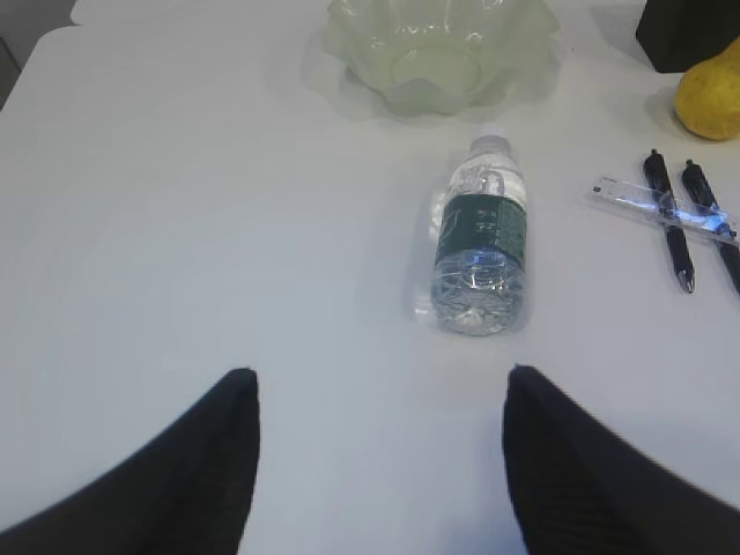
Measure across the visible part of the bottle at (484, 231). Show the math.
Physical span ≈ 5.7 cm
Edges: (440, 227), (525, 235)
Apparent span = √((525 − 440)² + (235 − 227)²) = 85 px
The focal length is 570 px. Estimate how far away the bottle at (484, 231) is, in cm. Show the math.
Depth = focal length × physical span ÷ apparent span = 570 × 5.7 ÷ 85 = 38.2 cm
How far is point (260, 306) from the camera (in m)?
0.41
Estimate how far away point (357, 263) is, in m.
0.43
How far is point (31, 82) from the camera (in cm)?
58.5
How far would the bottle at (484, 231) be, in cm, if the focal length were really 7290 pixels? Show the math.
Depth = focal length × physical span ÷ apparent span = 7290 × 5.7 ÷ 85 = 488.9 cm
